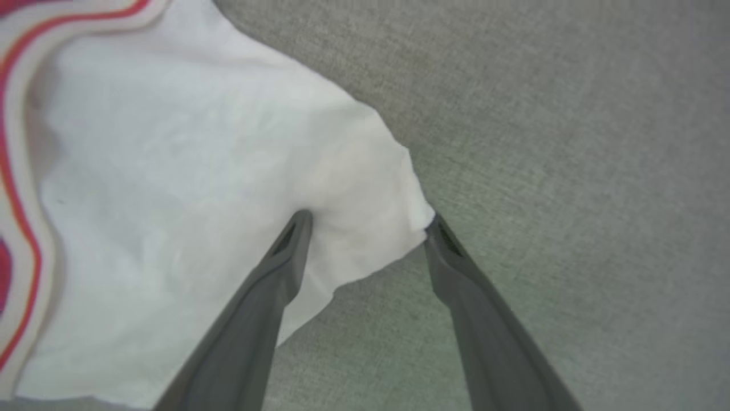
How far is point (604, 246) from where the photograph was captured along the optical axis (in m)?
0.113

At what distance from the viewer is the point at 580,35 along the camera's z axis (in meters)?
0.095

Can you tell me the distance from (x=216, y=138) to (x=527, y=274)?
127 millimetres

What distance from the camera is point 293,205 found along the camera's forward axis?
0.324 feet

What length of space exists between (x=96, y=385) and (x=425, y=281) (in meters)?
0.142

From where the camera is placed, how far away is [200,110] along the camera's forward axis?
3.41 inches

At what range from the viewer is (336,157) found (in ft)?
0.313

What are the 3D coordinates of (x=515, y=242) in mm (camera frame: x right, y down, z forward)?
(59, 16, 108)

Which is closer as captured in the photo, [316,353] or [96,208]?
[96,208]

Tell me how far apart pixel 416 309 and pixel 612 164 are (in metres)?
0.096

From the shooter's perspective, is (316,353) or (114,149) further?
(316,353)

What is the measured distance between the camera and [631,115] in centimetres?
10.2

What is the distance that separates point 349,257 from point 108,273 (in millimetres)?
87

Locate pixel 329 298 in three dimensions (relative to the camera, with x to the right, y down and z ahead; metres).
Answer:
(-0.014, 0.037, 0.107)

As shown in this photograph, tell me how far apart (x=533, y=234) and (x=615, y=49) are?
0.074m

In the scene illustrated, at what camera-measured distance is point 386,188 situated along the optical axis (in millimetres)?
99

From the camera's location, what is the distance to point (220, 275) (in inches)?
3.98

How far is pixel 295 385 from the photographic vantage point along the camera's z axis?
0.382 feet

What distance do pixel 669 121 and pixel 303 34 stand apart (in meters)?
0.144

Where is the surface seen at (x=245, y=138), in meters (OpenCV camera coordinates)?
(-0.039, -0.021, 0.090)
